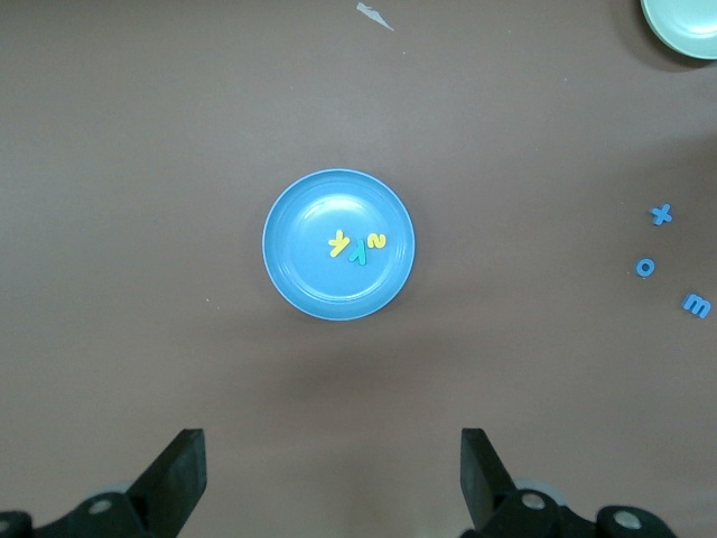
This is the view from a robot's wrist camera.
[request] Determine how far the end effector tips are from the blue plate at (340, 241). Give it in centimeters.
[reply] approximately 43.1 centimeters
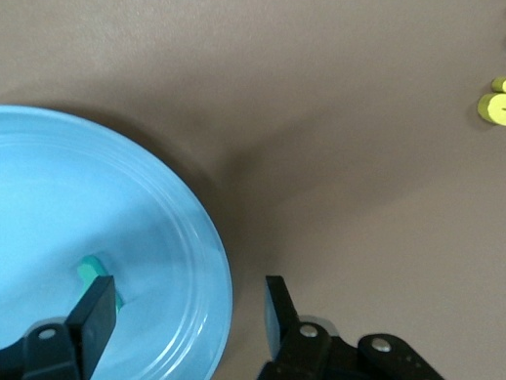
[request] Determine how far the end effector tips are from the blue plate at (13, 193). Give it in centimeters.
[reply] approximately 9.9 centimeters
